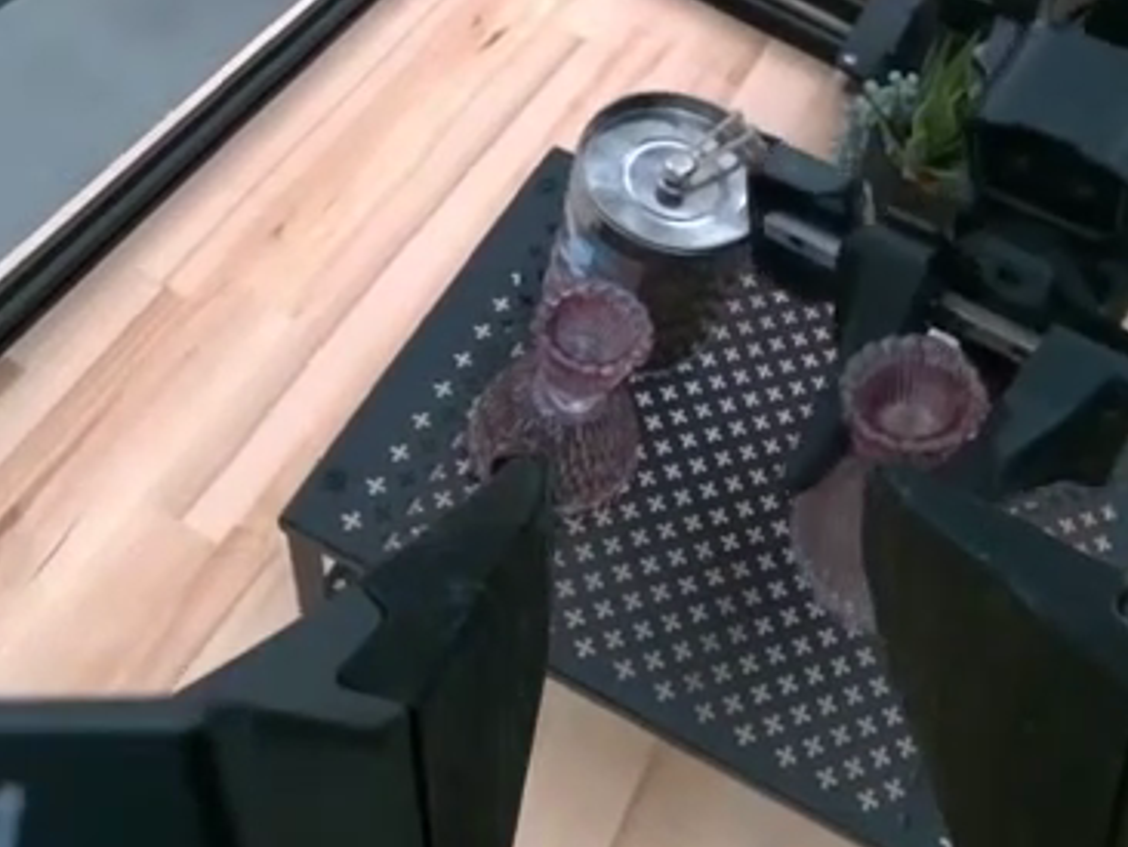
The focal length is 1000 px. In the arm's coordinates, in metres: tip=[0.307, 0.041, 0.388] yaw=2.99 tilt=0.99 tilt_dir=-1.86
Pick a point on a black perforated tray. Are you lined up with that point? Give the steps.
Black perforated tray: pixel (701, 648)
Where the gripper would land if lowered straight down: below the picture
Gap right in the picture ≈ 0.072 m
Gap up in the picture ≈ 0.073 m
Picture right, in the arm's axes = (cos(yaw), sin(yaw)) = (cos(2.99), sin(2.99)) = (-0.989, 0.151)
Picture up, in the arm's axes = (-sin(yaw), cos(yaw)) = (-0.151, -0.989)
Move = gap right × picture right + gap up × picture up = 0.072 × (-0.989, 0.151) + 0.073 × (-0.151, -0.989) = (-0.082, -0.061) m
Goal = tip + move = (0.307, 0.041) + (-0.082, -0.061) = (0.225, -0.020) m
Distance to move = √((-0.082)² + (-0.061)²) = 0.102 m
Lined up (within 0.02 m)? 0.102 ≥ 0.02, so no
